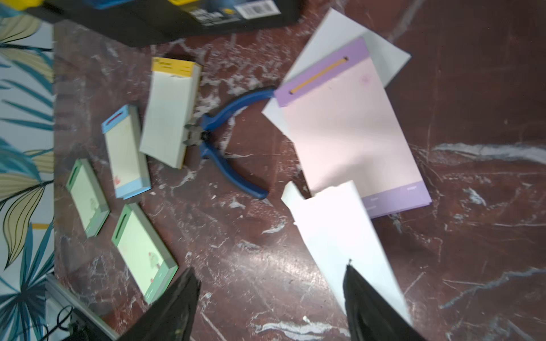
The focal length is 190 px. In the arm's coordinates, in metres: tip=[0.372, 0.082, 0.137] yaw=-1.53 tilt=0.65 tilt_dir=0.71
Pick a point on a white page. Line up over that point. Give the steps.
White page: at (332, 220)
Going straight down, the gripper lands at: (315, 226)
Gap right in the picture ≈ 0.017 m
Gap up in the picture ≈ 0.007 m
Picture right, in the arm's axes = (cos(yaw), sin(yaw)) = (cos(-1.53), sin(-1.53)) = (0.041, -0.999)
Picture up, in the arm's axes = (-sin(yaw), cos(yaw)) = (0.999, 0.041)
Move = gap right × picture right + gap up × picture up = 0.017 × (0.041, -0.999) + 0.007 × (0.999, 0.041) = (0.008, -0.017) m
Goal = tip + move = (0.372, 0.082) + (0.008, -0.017) = (0.380, 0.065) m
Distance to move = √(0.008² + (-0.017)²) = 0.019 m
Already lined up (within 0.02 m)? 0.019 < 0.02, so yes
